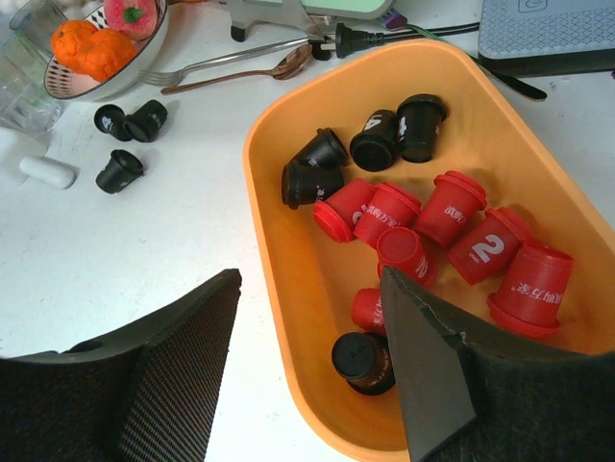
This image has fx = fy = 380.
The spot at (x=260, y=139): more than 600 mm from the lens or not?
No
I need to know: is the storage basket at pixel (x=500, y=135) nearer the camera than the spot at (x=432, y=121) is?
Yes
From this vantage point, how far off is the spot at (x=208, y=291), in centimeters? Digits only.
11.6
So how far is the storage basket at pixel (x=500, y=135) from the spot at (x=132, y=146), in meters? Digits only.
0.389
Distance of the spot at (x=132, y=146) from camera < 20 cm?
No
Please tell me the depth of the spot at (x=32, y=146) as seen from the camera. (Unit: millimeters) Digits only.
493
